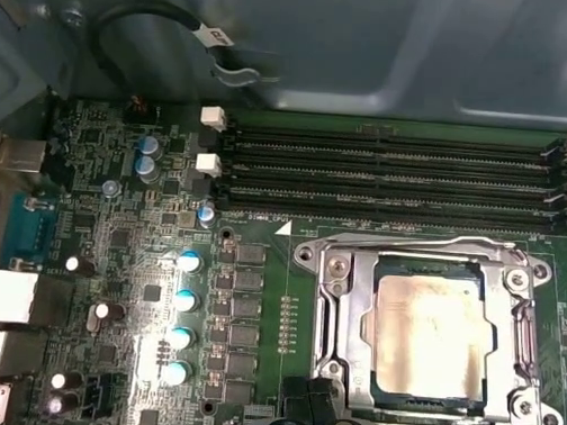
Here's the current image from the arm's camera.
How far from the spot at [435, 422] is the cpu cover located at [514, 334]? It comes to 4.4 cm.
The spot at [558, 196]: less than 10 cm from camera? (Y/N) N.
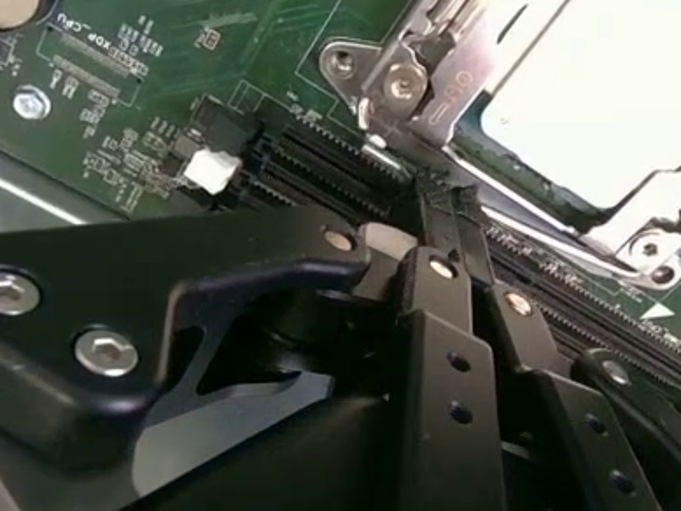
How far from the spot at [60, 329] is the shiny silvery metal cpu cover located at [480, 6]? It comes to 9.7 cm.
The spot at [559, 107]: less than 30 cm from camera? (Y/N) Y.
